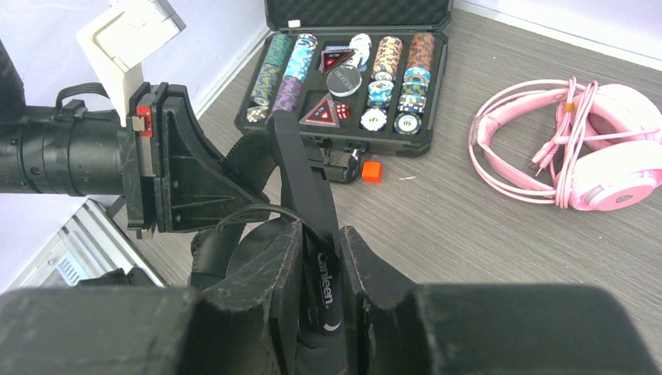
**If a grasp were aimed at the exact centre of this view, on which side of the pink headphones @ [607, 117] would the gripper close, right or left?**
Left.

**To carry something from the small orange cube @ [371, 173] over to the pink headphones @ [607, 117], which direction in the camera image does the arm travel, left or right?**
Right.

